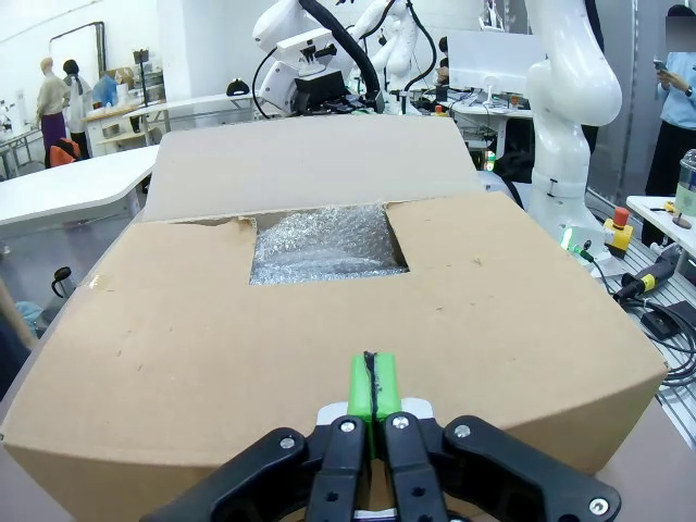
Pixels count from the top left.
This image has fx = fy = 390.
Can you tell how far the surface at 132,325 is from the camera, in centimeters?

20.3 centimeters

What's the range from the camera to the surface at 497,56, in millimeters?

1935 millimeters

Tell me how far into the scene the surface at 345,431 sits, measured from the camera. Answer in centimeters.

10.1 centimeters

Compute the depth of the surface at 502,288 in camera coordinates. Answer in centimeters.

22.5 centimeters

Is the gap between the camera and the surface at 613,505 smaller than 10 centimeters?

yes

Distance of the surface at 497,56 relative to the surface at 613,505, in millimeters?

2407 millimeters

